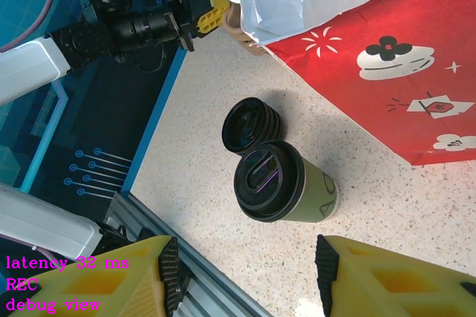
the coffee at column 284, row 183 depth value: 11.8 inches.
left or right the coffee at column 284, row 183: Right.
